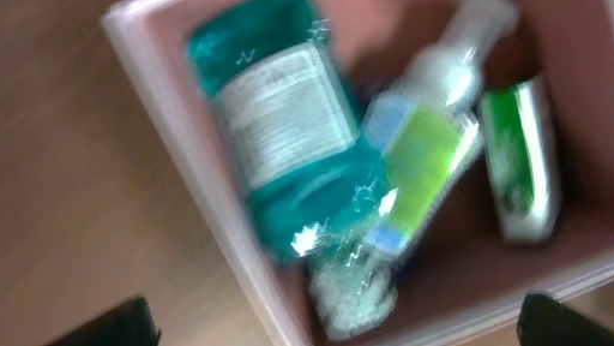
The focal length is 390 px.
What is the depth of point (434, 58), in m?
0.211
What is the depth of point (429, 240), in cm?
27.1
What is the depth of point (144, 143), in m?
0.255
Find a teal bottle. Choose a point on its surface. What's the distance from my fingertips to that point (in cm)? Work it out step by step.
Where the fingertips would meet: at (339, 315), depth ≈ 9.5 cm
Teal bottle: at (275, 88), depth ≈ 19.8 cm
Forward = object depth − fingertip depth = 19.8 − 9.5 = 10.3 cm
Right of the fingertips ≈ -3.4 cm
Down from the fingertips ≈ -7.9 cm
Straight-line distance = √(forward² + right² + down²) = √(10.3² + (-3.4)² + (-7.9)²) = 13.4 cm
